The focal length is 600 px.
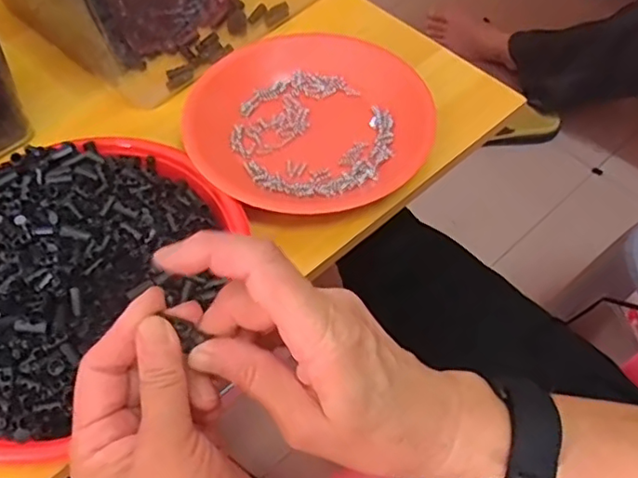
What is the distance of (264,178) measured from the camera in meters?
0.466

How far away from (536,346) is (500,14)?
1251 mm

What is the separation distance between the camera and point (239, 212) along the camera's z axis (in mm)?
426

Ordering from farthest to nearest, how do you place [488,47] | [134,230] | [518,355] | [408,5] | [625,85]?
1. [408,5]
2. [488,47]
3. [625,85]
4. [518,355]
5. [134,230]

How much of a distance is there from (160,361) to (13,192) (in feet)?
0.833

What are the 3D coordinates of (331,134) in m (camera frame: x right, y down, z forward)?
(0.010, -0.086, 0.491)

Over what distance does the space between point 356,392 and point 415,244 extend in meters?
0.367

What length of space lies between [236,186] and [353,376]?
229 millimetres

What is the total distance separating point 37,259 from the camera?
1.277 feet

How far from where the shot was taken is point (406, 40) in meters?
0.567

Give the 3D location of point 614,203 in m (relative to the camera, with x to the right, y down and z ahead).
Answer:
(0.532, -0.065, 1.081)

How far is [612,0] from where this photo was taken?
1.410m

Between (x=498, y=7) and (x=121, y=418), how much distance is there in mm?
1515

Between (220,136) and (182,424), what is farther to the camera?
(220,136)

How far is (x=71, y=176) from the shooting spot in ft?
1.438

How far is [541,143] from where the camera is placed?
1.136m

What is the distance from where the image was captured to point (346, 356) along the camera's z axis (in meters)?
0.239

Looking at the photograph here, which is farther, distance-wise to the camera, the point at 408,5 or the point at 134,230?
the point at 408,5

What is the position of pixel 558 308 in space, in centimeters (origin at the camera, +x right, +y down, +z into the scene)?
(33.2, 9.6, 83.0)

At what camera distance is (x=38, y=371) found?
1.143ft

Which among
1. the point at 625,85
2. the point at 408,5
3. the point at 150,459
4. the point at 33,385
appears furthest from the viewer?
the point at 408,5

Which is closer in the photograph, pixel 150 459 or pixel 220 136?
pixel 150 459

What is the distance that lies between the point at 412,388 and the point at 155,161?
29.0 centimetres
